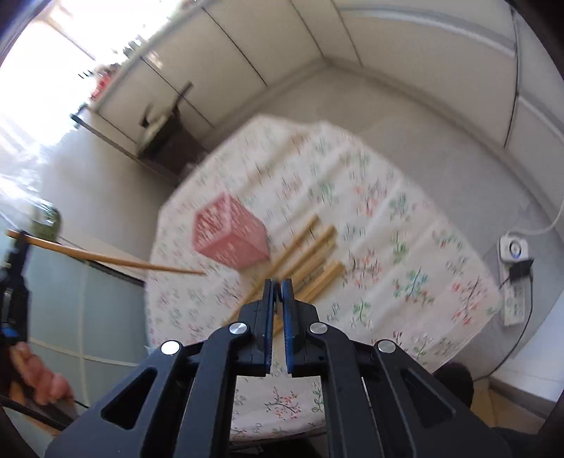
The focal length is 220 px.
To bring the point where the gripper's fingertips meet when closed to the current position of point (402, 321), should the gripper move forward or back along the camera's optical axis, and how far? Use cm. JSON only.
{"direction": "forward", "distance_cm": 7.9}

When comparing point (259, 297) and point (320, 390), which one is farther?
point (259, 297)

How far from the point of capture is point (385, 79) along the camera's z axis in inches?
28.07

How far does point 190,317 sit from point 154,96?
115.1cm

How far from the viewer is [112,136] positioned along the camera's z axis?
858 millimetres

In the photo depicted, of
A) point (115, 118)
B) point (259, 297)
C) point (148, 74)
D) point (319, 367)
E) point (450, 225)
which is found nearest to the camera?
point (319, 367)

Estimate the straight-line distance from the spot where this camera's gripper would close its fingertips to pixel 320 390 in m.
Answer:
0.192

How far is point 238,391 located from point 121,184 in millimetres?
974

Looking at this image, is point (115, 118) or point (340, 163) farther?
point (115, 118)

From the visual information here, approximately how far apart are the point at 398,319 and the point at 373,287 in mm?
53

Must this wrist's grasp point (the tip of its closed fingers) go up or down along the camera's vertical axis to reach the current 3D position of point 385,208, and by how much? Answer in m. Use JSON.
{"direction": "up", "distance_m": 0.071}

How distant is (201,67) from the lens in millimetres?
852

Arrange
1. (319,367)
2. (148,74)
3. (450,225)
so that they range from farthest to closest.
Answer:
(148,74), (450,225), (319,367)

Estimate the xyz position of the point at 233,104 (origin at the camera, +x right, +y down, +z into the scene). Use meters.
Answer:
(-0.266, -0.758, 1.107)

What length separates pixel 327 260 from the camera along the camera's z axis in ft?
0.959

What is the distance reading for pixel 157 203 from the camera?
3.247 feet

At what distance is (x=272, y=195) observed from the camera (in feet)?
1.313

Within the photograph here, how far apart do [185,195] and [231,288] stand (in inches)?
13.36

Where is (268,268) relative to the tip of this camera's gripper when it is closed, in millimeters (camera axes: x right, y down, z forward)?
(-16, 19, 207)

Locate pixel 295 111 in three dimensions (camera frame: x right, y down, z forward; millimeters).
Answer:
(84, -613, 974)

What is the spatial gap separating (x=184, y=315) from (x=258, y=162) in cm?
35.9

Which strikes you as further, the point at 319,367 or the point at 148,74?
the point at 148,74

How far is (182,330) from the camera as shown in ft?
1.233

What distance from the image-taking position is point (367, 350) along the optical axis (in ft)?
0.211

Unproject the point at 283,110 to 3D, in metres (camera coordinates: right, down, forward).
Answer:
(0.025, -0.659, 1.038)

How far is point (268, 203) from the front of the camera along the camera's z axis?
396 mm

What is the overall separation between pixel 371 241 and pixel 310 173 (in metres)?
0.171
